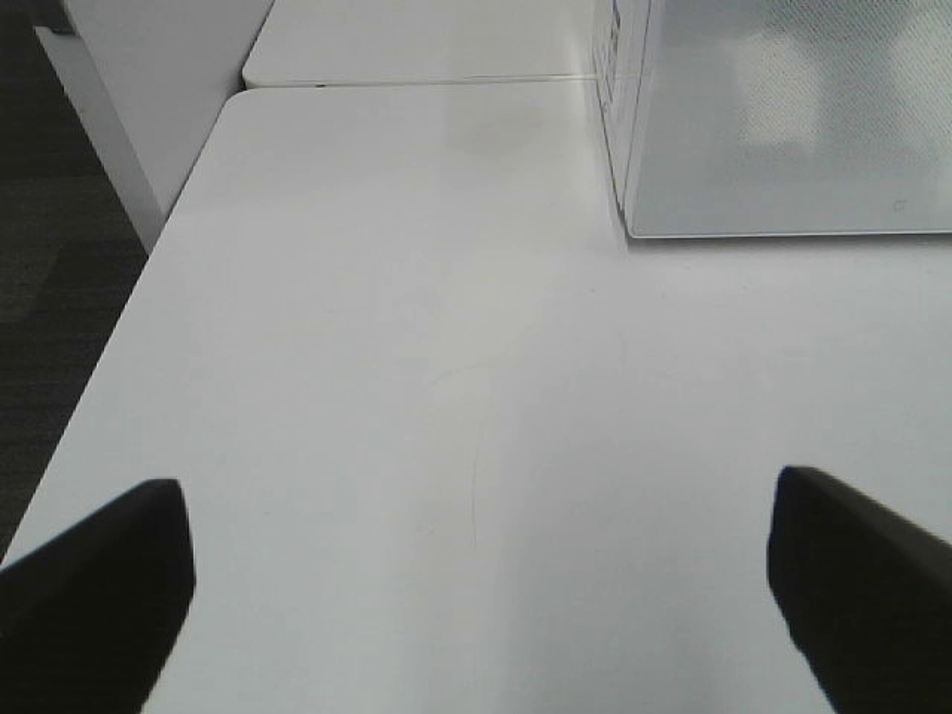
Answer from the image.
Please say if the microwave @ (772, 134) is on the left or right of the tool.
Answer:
Right.
